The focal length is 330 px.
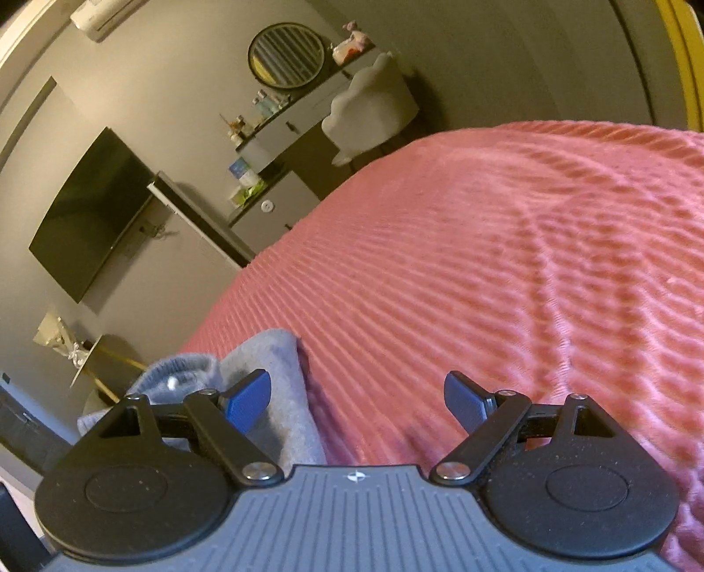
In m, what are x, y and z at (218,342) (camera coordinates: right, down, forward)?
(-0.225, 0.064, 0.506)

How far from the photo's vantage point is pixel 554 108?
2.586 ft

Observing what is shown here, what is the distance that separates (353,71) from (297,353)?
4.806 ft

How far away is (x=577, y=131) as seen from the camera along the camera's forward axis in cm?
31.4

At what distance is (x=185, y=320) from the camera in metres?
1.891

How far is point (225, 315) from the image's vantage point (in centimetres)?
56.3

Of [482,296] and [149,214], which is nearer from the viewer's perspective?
[482,296]

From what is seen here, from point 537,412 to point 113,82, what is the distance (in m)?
2.210

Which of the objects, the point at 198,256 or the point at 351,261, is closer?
the point at 351,261

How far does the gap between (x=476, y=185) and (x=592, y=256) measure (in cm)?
19.6

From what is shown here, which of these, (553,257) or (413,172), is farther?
(413,172)

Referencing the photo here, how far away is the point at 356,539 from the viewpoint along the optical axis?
4.2 centimetres

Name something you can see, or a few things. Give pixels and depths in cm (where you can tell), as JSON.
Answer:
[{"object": "bedspread", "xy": [506, 264], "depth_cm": 25.0}, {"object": "grey pants", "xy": [277, 386]}, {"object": "wall-mounted TV", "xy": [88, 220], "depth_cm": 141.4}, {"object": "white fluffy chair", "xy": [370, 106], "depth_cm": 115.0}, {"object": "small side table", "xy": [101, 365], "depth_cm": 176.3}, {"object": "low white cabinet", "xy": [198, 220], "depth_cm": 150.6}]

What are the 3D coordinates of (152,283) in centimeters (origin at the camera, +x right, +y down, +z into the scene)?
(-124.9, -12.5, 174.8)

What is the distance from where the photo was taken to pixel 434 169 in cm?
43.8

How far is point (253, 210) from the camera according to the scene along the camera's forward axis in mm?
1432

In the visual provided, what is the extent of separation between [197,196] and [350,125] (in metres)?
0.954

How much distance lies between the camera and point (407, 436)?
0.214 m
